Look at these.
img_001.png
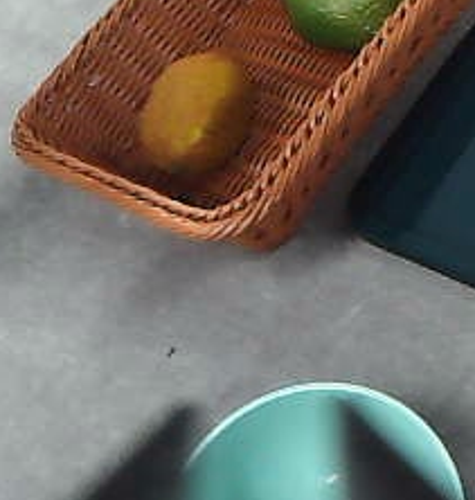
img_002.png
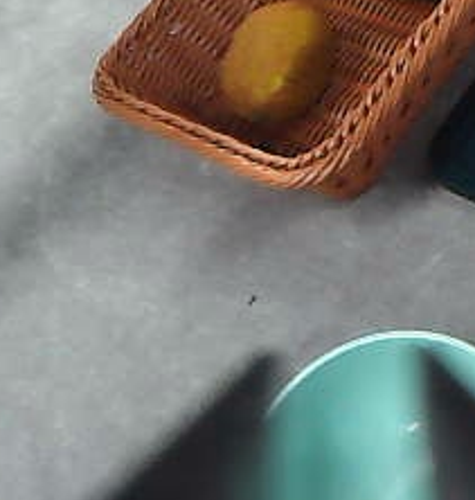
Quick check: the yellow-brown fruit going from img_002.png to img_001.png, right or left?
left
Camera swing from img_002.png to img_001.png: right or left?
right
